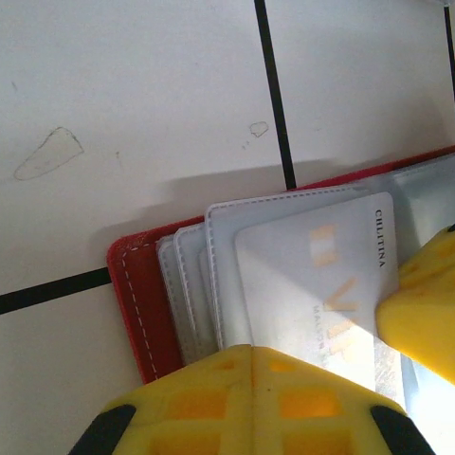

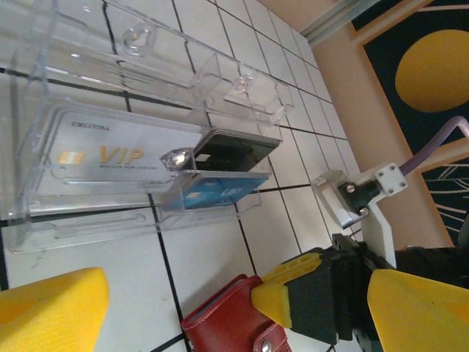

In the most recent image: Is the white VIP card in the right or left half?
left
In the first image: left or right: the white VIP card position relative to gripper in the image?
right
